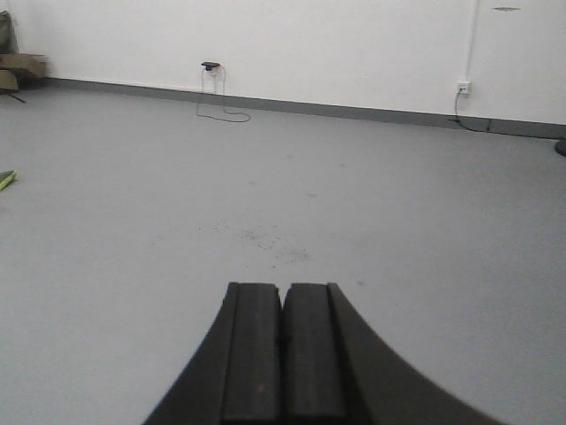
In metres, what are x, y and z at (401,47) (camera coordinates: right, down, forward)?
(0.846, -1.049, 3.111)

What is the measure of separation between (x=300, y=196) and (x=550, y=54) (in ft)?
6.24

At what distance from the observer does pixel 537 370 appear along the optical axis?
1224mm

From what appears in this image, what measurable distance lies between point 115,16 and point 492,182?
342.1 centimetres

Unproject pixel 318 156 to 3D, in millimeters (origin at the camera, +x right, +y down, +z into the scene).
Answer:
(230, -249, 2723)

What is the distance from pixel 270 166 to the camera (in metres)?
2.60

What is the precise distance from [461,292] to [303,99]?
236.4 centimetres

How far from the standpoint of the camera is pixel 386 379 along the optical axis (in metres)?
0.09

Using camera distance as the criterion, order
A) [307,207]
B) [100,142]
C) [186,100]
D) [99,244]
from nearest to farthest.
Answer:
1. [99,244]
2. [307,207]
3. [100,142]
4. [186,100]

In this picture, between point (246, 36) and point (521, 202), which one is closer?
point (521, 202)

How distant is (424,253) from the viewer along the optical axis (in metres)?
1.75

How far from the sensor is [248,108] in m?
3.77

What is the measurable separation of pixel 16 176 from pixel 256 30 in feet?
6.62

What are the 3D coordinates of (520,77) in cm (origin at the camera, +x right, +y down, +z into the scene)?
(155.8, -77.6, 289.3)

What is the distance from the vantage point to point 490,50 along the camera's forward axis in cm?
290.4

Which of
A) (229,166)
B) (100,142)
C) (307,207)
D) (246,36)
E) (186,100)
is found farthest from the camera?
(186,100)

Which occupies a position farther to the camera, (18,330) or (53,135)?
(53,135)

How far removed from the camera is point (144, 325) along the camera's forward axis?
1410mm

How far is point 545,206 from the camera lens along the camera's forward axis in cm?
208.7

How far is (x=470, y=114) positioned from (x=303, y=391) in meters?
3.35

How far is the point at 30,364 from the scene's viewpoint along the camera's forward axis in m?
1.27

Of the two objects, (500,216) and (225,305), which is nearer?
(225,305)

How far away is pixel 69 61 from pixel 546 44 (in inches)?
161.84
